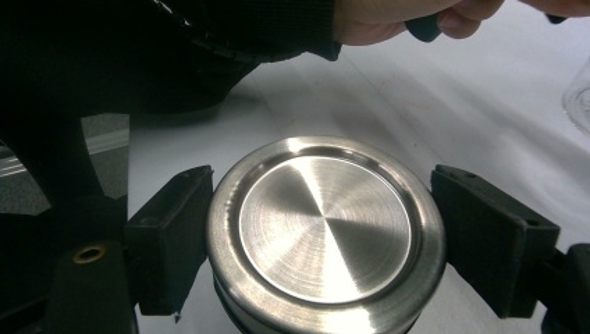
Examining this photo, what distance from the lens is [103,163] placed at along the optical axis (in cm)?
106.0

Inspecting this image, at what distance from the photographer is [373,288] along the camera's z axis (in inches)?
2.65

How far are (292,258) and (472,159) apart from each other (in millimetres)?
178

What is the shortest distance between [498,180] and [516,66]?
15.0cm

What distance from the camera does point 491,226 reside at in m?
0.069

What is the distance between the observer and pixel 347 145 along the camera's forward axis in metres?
0.092

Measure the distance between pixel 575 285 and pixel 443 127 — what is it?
0.186 meters

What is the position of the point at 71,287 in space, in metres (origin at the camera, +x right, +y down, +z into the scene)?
(-0.038, 0.020, 0.051)

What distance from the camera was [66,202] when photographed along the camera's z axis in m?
0.226

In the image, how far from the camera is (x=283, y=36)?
0.167 meters

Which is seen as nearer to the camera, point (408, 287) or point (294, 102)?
point (408, 287)

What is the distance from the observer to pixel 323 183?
0.084 m

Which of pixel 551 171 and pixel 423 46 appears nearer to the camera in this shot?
pixel 551 171

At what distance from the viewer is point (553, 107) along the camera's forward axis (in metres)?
0.233

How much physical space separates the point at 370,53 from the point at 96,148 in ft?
3.747

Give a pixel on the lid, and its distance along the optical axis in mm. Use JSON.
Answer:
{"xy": [327, 231], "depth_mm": 75}

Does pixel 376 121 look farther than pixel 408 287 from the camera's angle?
Yes

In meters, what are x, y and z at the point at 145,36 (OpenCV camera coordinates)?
(-0.091, -0.079, 0.184)
